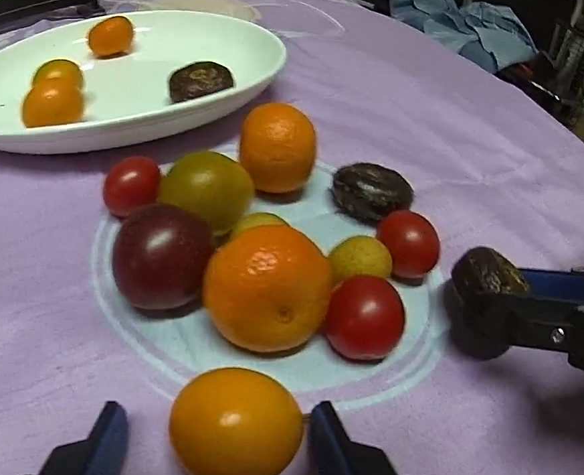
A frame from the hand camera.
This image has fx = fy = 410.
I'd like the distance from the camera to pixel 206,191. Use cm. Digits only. 16
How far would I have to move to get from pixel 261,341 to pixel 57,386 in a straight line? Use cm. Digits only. 7
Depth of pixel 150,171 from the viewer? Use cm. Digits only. 18
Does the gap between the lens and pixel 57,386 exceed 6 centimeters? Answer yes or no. Yes.
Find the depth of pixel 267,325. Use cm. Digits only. 13
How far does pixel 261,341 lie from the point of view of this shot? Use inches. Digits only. 5
